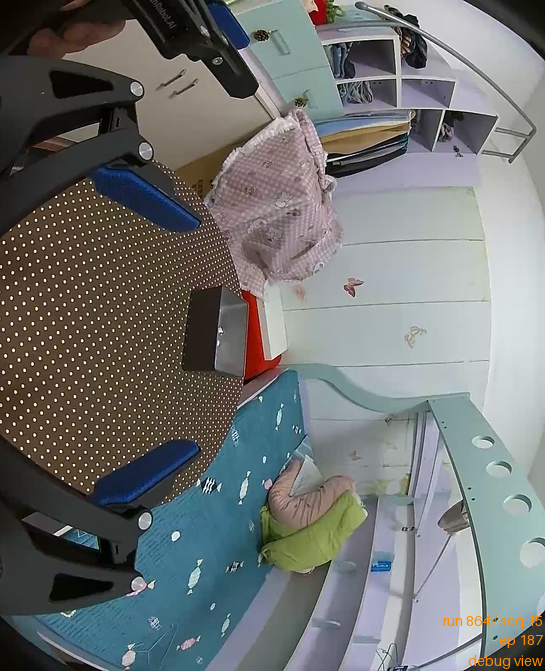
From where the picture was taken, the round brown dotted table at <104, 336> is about twenty-seven centimetres away.
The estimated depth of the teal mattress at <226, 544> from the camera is eighty-three centimetres.
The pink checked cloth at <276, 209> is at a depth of ninety centimetres.
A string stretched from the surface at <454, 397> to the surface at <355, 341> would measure eighty centimetres.
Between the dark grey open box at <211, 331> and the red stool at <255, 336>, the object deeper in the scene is the red stool.
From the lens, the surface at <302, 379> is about one hundred seventy-seven centimetres away.
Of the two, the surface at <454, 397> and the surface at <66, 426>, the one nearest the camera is the surface at <66, 426>.
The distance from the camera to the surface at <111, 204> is twenty-seven centimetres.
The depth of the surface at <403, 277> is one hundred forty-four centimetres.
